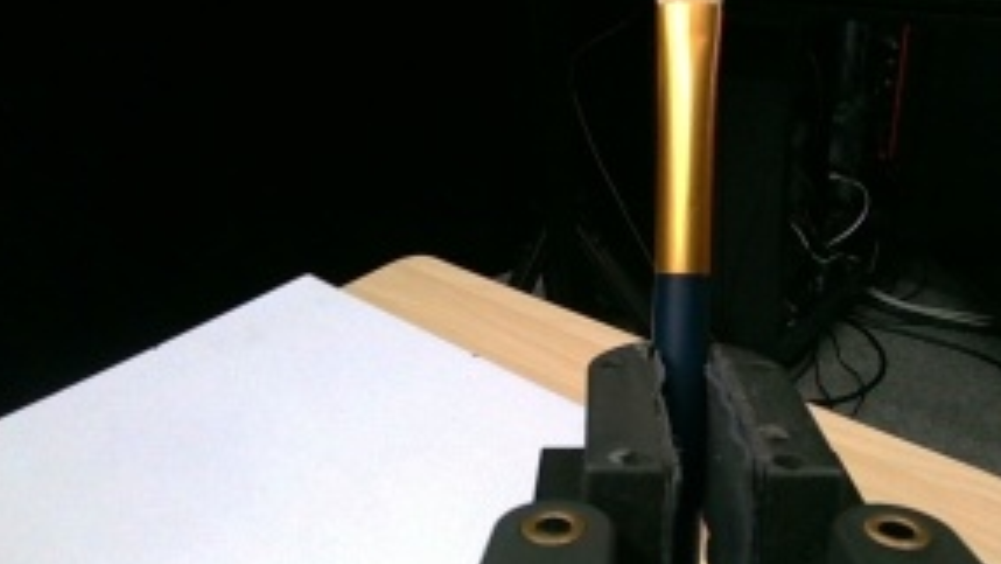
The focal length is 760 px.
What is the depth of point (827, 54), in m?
1.483
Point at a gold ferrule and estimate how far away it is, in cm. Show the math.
Position in the image: (684, 19)
Edges: (684, 271), (689, 5)
Span in the image = √((689 - 684)² + (271 - 5)²) = 266 px
Real span ≈ 2.8 cm
Depth = focal length · real span / span in the image = 760 · 2.8 / 266 = 8.0 cm
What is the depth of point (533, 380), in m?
0.494
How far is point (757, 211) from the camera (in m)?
1.398
